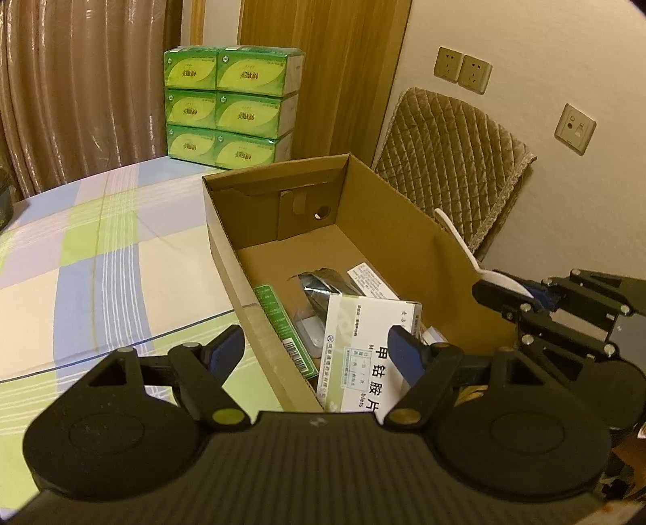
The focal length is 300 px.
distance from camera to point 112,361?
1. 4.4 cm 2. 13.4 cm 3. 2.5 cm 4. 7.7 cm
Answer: 4.
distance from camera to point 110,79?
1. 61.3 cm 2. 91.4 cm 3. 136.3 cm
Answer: 2.
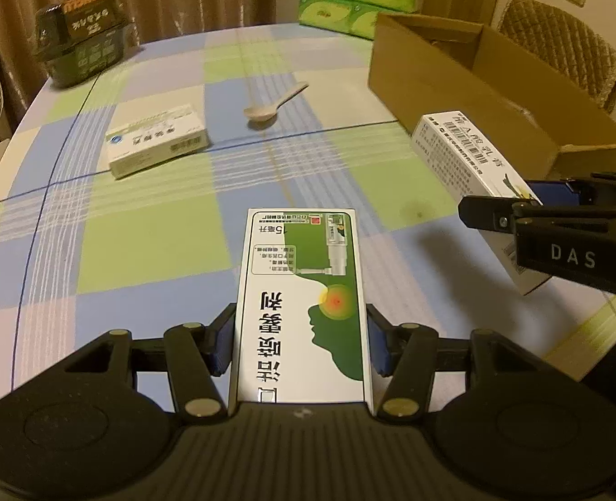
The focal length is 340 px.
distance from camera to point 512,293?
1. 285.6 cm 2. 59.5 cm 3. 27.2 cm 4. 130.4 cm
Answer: 3.
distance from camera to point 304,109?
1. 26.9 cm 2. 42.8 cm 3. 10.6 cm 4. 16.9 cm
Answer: 2.
